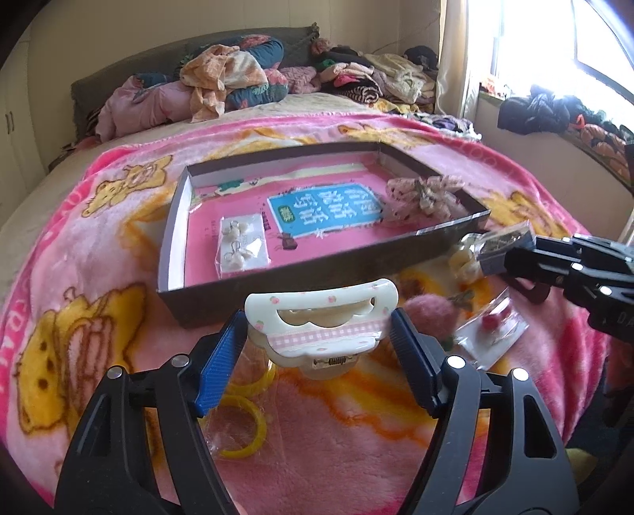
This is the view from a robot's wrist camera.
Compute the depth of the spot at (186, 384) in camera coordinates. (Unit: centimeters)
6.3 cm
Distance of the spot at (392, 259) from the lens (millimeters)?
179 mm
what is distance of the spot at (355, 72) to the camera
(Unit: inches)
50.8 in
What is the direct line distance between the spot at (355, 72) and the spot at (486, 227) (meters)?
1.568 m
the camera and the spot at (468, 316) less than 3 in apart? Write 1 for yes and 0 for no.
0
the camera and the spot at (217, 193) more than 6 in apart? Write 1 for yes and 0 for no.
1
